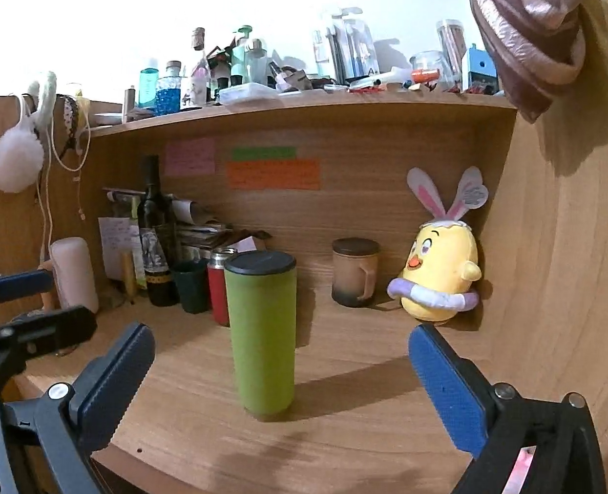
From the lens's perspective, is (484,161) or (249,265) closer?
(249,265)

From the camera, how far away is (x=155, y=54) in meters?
0.616

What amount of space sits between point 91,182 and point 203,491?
2.020 ft

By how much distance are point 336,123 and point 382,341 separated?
0.398m

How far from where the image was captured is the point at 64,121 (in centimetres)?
41.8

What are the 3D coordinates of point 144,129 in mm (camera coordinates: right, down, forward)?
(-282, -211, 457)

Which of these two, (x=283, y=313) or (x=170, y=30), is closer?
(x=283, y=313)

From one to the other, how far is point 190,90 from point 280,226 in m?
0.342

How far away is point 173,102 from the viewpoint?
17.49 inches

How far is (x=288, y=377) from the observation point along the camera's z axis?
0.286 m

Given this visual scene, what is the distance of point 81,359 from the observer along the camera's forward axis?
13.62 inches

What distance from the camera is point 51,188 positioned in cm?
42.0

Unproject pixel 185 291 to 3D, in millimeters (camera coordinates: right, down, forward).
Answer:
(-212, 82, 512)

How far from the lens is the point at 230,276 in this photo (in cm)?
24.9

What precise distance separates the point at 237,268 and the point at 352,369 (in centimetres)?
23.8

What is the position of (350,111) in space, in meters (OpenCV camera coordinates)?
(0.071, -0.197, 0.407)

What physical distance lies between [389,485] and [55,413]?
274mm

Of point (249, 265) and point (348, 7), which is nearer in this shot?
point (249, 265)

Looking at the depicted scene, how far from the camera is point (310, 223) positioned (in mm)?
636

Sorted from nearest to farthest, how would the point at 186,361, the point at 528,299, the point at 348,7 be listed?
the point at 528,299 → the point at 186,361 → the point at 348,7

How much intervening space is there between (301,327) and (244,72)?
0.464 meters

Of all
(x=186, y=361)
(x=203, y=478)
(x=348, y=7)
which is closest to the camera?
(x=203, y=478)

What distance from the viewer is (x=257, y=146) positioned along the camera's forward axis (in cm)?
61.7
